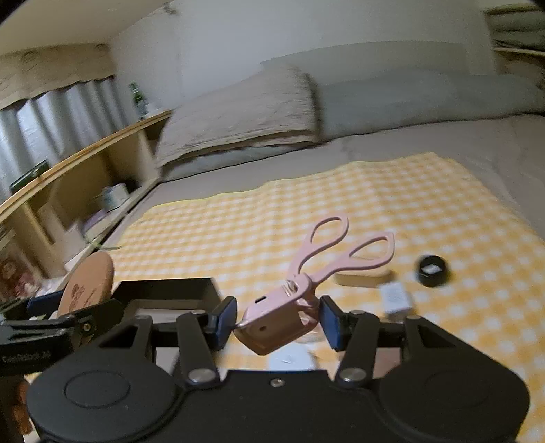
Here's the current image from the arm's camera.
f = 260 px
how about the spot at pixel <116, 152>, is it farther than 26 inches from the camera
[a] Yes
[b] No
a

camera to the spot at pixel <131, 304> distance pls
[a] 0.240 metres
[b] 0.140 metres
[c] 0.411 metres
c

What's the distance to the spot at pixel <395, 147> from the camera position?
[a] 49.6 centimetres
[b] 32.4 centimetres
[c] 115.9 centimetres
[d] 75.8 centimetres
d

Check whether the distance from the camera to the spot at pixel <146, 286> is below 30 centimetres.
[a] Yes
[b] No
b

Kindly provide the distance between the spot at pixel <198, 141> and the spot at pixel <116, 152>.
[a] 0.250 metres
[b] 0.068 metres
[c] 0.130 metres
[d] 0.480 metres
d

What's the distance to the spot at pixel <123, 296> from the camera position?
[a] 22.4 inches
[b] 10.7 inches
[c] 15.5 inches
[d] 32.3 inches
c

